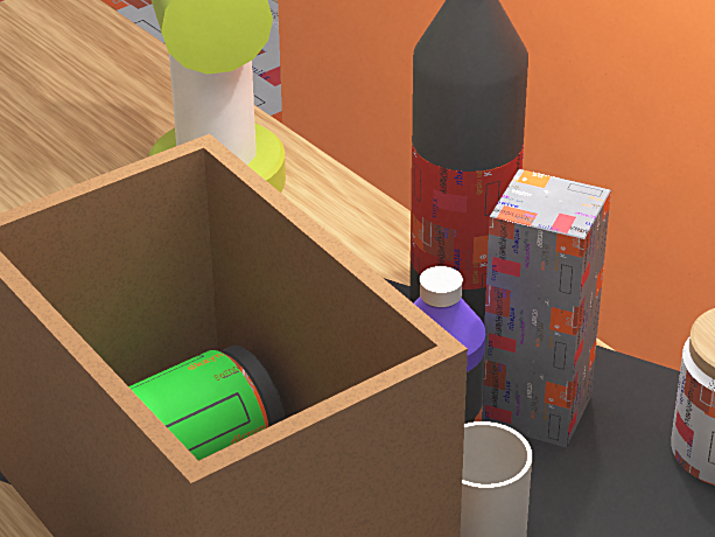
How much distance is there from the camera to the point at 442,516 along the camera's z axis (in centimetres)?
119.4

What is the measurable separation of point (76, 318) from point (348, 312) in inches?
8.71

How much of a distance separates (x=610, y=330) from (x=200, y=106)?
59.3cm

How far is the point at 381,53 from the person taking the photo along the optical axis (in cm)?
206.7

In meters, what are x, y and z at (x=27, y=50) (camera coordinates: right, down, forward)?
(-0.334, -0.220, 1.837)

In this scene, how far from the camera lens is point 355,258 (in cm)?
119.3

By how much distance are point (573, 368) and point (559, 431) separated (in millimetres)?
65

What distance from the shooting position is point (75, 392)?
1.14m

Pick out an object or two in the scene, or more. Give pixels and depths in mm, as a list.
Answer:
- mug (496, 504): 1234 mm
- bottle (464, 131): 1365 mm
- box (542, 304): 1295 mm

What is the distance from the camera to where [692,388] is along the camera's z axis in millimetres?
1295

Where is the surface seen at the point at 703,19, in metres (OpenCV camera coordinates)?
(0.316, -0.227, 1.641)

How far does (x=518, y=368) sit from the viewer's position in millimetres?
1339

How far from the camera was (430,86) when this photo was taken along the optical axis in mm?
1356

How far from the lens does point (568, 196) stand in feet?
4.22

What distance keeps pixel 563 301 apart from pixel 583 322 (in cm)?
3.7
